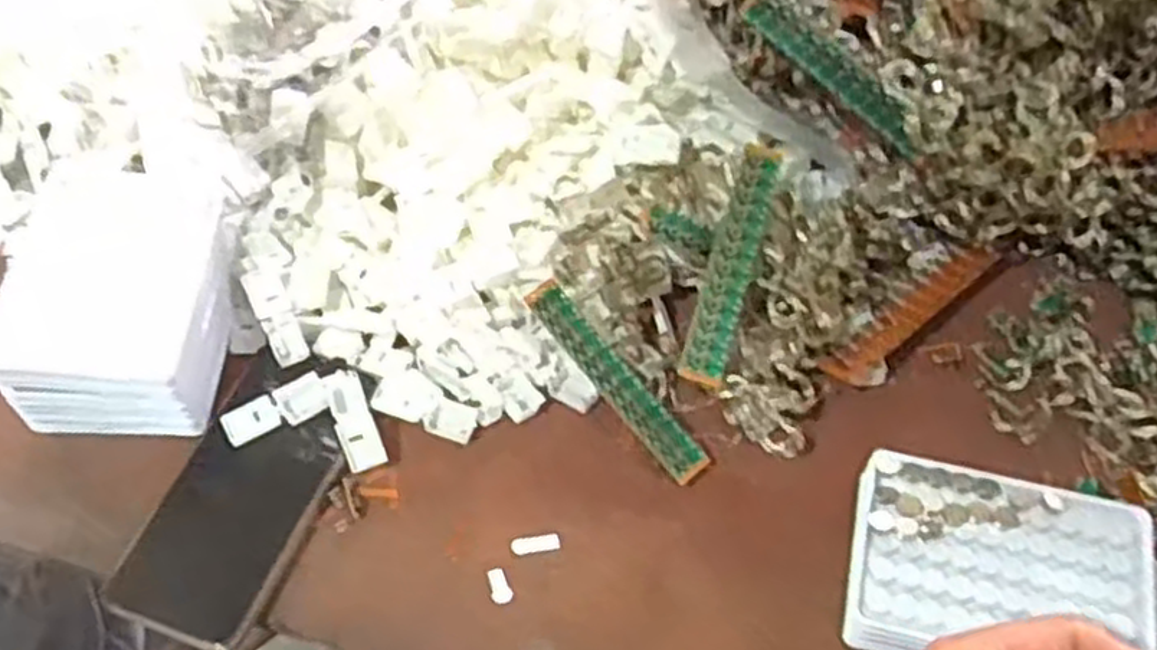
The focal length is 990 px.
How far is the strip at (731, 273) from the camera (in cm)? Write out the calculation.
Edge pixels: (769, 150), (695, 388)
True span ≈ 12.7 cm
Apparent span = √((769 - 695)² + (388 - 150)²) = 249 px
Distance = focal length × true span / apparent span = 990 × 12.7 / 249 = 50.5 cm
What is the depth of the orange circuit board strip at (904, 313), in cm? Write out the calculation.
Edge pixels: (841, 384), (991, 252)
True span ≈ 10.9 cm
Apparent span = √((991 - 841)² + (384 - 252)²) = 200 px
Distance = focal length × true span / apparent span = 990 × 10.9 / 200 = 54.0 cm
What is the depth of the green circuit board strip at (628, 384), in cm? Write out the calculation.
Edge pixels: (537, 290), (700, 478)
True span ≈ 12.9 cm
Apparent span = √((700 - 537)² + (478 - 290)²) = 249 px
Distance = focal length × true span / apparent span = 990 × 12.9 / 249 = 51.3 cm
